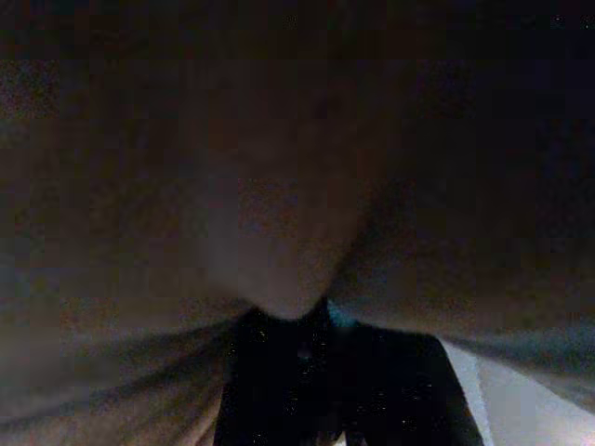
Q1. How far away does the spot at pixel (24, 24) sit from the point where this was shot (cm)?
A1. Roughly 7.2 cm.

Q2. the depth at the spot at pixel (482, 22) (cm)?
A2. 6.1 cm.

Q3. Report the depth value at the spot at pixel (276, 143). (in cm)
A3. Depth: 7.7 cm.

